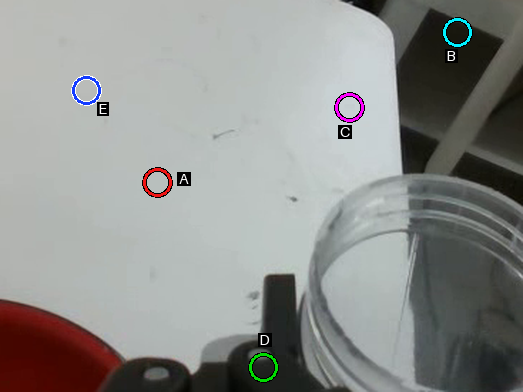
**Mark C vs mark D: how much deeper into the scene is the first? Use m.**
Roughly 0.552 m

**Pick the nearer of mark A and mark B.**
Mark A

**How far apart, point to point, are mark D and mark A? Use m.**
Roughly 0.413 m

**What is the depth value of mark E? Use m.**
Roughly 0.587 m

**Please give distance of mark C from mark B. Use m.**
Roughly 1.018 m

